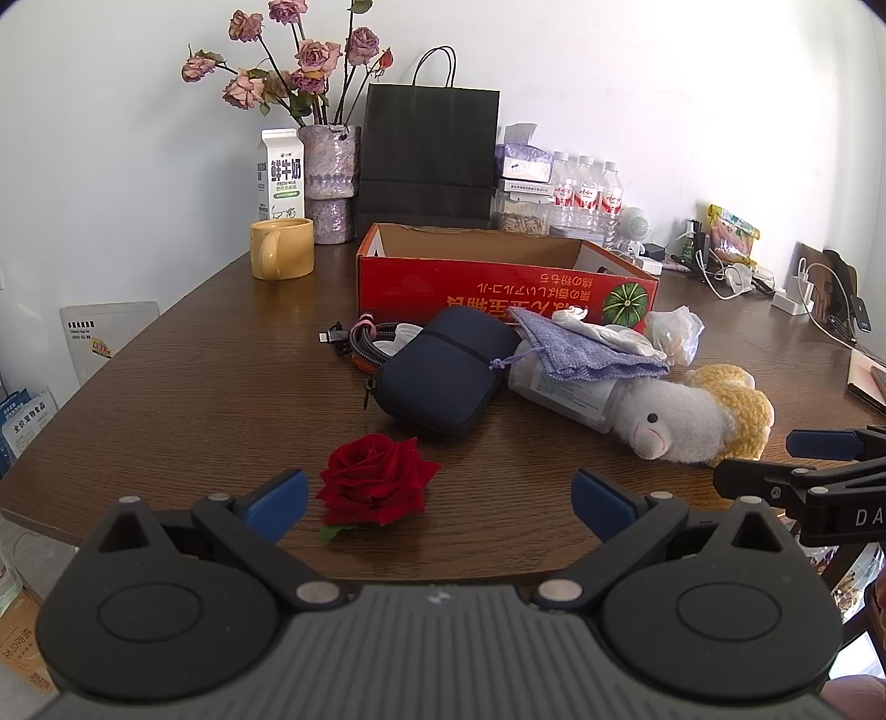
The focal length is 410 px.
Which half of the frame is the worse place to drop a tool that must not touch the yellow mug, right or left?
Left.
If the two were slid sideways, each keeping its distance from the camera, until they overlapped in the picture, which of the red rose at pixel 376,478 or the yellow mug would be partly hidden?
The yellow mug.
